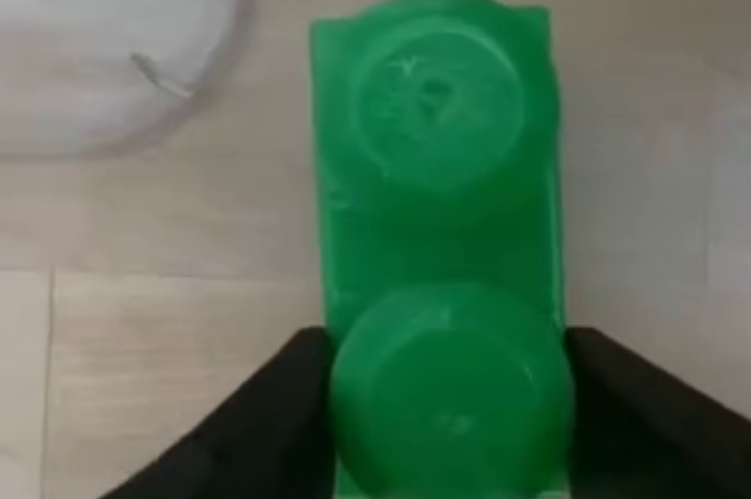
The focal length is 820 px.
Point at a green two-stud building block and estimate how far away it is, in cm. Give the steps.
Position in the image: (434, 243)
Edges: (320, 266), (559, 253)
Span in the image = sqrt((559 - 320)^2 + (266 - 253)^2) = 239 px
True span: about 2.9 cm
Distance from the camera = focal length * true span / span in the image = 820 * 2.9 / 239 = 9.9 cm
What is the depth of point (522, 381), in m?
0.082
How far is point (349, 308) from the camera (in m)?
0.098
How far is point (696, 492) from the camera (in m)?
0.066
